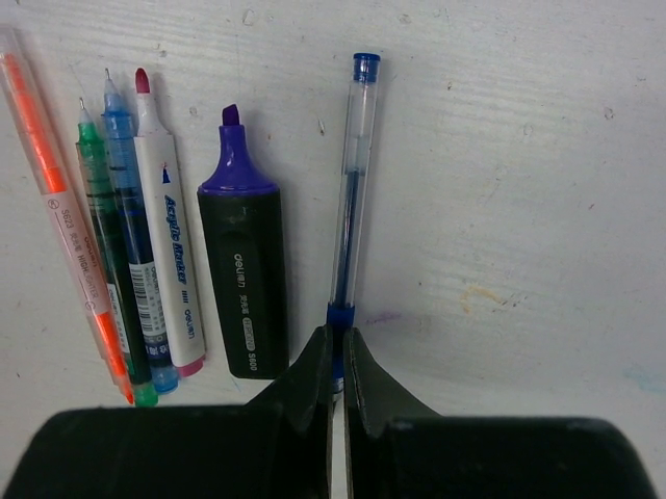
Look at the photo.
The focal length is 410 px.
Check whether the width of the purple marker at pixel (239, 198) is under 0.5 inches.
nope

Depth reading at the blue pen at pixel (123, 168)? Reply in plain English.
The camera is 5.4 inches from the blue pen at pixel (123, 168).

What size is the purple marker at pixel (239, 198) along its longest edge? Reply in plain English.
That's around 3.8 inches.

Can you estimate how far the orange pen at pixel (35, 130) is from the blue pen at pixel (123, 168)? Reply in plain English.
Looks like 1.3 inches.

Please report the distance between the lens and the purple marker at pixel (239, 198). Reply in plain English.
I'd estimate 5.1 inches.

